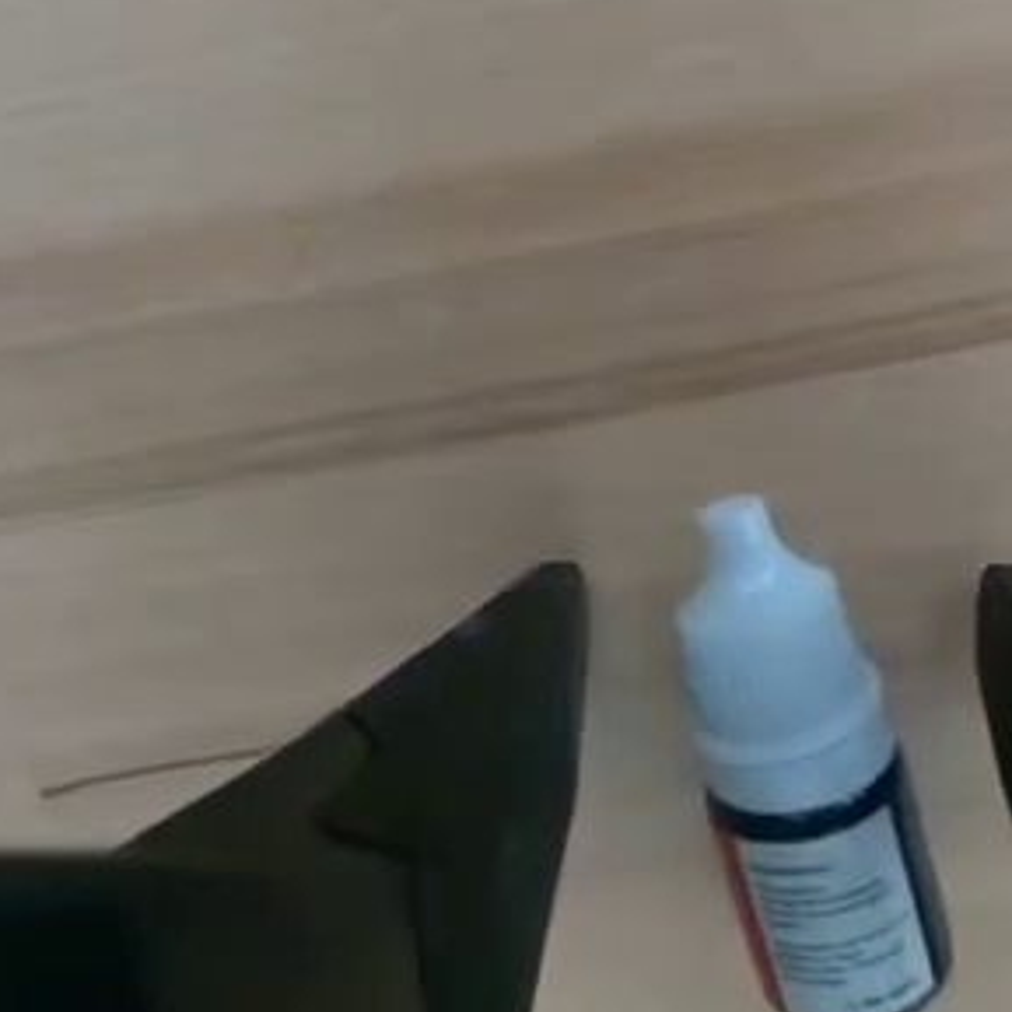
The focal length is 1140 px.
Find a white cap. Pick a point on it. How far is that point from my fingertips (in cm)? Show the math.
Where the fingertips would meet: pixel (753, 630), depth ≈ 10.9 cm
White cap: pixel (786, 698), depth ≈ 9.0 cm
Forward = object depth − fingertip depth = 9.0 − 10.9 = -1.9 cm
Right of the fingertips ≈ 0.1 cm
Down from the fingertips ≈ 0.2 cm
Total distance = √(forward² + right² + down²) = √((-1.9)² + 0.1² + 0.2²) = 1.9 cm
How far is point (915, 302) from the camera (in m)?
0.101
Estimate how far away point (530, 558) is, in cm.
10.4
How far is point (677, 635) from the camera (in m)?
0.107
